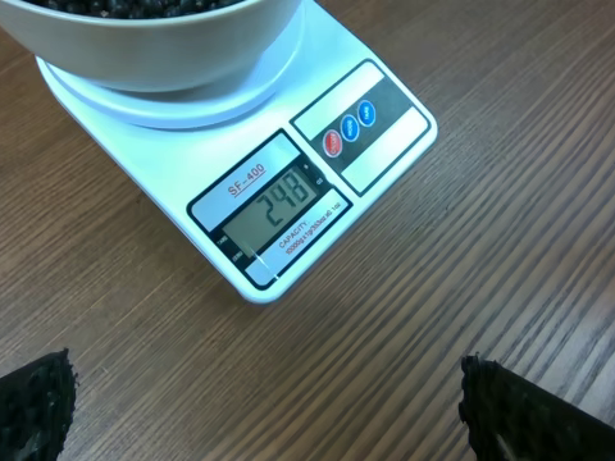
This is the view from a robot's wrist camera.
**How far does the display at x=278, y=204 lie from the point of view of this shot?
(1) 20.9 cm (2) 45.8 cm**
1

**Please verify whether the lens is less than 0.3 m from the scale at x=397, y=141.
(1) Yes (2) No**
1

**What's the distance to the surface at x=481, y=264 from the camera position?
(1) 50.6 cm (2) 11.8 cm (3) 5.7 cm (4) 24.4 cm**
4

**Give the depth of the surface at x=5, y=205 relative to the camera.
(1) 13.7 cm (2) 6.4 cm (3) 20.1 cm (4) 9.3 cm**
3

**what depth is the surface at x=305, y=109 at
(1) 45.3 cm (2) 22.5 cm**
2

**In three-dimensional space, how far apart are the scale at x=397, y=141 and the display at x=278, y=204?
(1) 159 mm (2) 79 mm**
2

